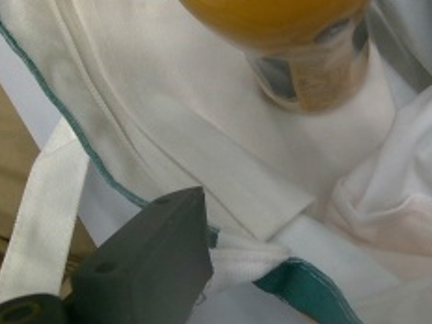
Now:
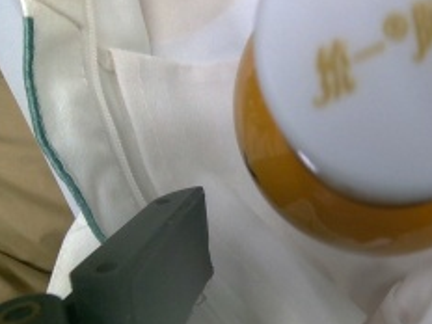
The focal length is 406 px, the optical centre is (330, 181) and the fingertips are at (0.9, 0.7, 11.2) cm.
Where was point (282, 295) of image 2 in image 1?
[234, 175]
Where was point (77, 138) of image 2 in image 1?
[31, 28]
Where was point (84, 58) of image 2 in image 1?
out of view
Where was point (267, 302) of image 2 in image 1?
[221, 181]
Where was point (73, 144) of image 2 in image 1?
[28, 32]
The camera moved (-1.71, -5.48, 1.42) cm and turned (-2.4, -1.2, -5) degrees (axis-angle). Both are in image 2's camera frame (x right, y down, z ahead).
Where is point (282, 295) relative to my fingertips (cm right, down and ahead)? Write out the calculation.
Same point in image 1: (234, 175)
Lens distortion: small
Without the rotation = (234, 175) rotated by (2.4, 1.2, 5) degrees = (244, 150)
Disparity in y = 150 - 295 = -145 px
Pixels from centre = 150 - 181 = -31 px
Depth = (focal length × move down - pixels from centre × move ahead) / disparity = (406 × (-5.48) - (-31) × 1.42) / (-145) = (-2224.88 - (-44.02)) / (-145) = -2180.86 / (-145) = 15.0 cm
Right of the camera = (x - centre x) × depth / focal length = (282 - 330) × 15.0 / 406 = -1.8 cm
Down from the camera = (y - centre y) × depth / focal length = (295 - 181) × 15.0 / 406 = 4.2 cm
From the fingertips = (right, down, depth) - fingertips = (-1.8, 4.2, 15.0) - (0.9, 0.7, 11.2) = (-2.7, 3.5, 3.8) cm
Between the fingers? no
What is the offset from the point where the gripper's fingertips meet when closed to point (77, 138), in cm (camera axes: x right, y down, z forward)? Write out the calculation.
Same point in image 1: (31, 28)
Lens distortion: small
Without the rotation = (31, 28) rotated by (2.4, 1.2, 5) degrees = (54, -15)
Disparity in y = -15 - 138 = -153 px
Pixels from centre = -15 - 181 = -196 px
Depth = (focal length × move down - pixels from centre × move ahead) / disparity = (406 × (-5.48) - (-196) × 1.42) / (-153) = (-2224.88 - (-278.32)) / (-153) = -1946.56 / (-153) = 12.7 cm
Right of the camera = (x - centre x) × depth / focal length = (77 - 330) × 12.7 / 406 = -7.9 cm
Down from the camera = (y - centre y) × depth / focal length = (138 - 181) × 12.7 / 406 = -1.3 cm
From the fingertips = (right, down, depth) - fingertips = (-7.9, -1.3, 12.7) - (0.9, 0.7, 11.2) = (-8.8, -2.0, 1.5) cm
Between the fingers? no
